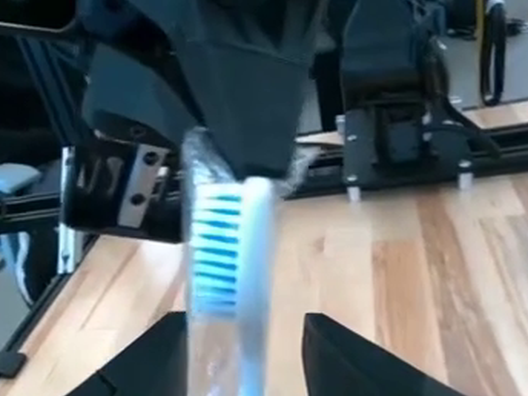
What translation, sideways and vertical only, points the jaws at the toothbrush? 0.2 inches left / 0.9 inches up
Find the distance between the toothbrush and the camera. approximately 3.8 inches
